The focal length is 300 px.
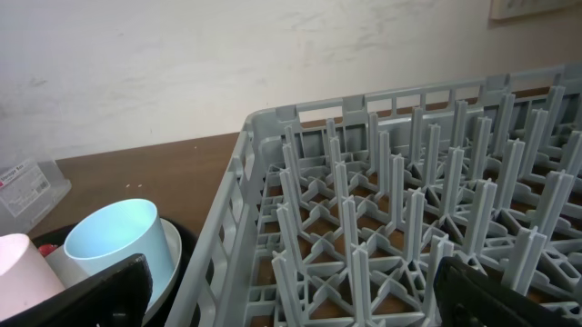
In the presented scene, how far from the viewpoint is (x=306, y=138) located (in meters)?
0.438

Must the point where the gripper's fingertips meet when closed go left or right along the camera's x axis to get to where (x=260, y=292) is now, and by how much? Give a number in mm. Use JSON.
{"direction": "left", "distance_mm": 25}

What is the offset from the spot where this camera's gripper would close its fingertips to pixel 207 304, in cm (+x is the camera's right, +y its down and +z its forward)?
(-5.5, 6.2, 10.5)

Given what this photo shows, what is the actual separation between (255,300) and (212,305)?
7.1cm

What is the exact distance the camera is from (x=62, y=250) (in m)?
0.357

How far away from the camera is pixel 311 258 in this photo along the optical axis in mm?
290

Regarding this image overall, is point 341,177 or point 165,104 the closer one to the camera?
point 341,177

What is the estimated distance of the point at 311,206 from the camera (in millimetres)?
358

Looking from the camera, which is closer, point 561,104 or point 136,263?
point 136,263

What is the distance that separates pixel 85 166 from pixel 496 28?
0.863 m

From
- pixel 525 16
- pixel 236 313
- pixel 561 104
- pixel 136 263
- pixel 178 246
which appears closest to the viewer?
pixel 136 263

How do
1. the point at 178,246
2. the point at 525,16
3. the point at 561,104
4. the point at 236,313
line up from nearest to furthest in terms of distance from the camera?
the point at 236,313, the point at 178,246, the point at 561,104, the point at 525,16

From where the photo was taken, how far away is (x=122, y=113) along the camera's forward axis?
63.4cm

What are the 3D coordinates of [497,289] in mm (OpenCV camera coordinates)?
(50, 30, 70)

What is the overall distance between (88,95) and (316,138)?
508mm

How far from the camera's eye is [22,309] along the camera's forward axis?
0.813 ft

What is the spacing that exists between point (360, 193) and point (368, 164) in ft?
0.186

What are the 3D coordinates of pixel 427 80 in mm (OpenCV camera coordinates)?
(277, -164, 584)

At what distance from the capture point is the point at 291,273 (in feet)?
0.681

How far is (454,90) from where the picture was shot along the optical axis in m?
0.385

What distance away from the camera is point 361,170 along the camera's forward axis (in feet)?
1.349

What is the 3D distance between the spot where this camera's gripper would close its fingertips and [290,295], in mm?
133

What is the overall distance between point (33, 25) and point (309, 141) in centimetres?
57.3

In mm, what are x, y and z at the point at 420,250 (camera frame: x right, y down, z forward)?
(118, 78, 262)

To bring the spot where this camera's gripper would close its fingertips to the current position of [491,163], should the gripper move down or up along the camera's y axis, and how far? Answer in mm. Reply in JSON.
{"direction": "up", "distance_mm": 34}

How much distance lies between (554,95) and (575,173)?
0.407 ft

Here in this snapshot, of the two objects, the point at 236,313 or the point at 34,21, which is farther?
the point at 34,21
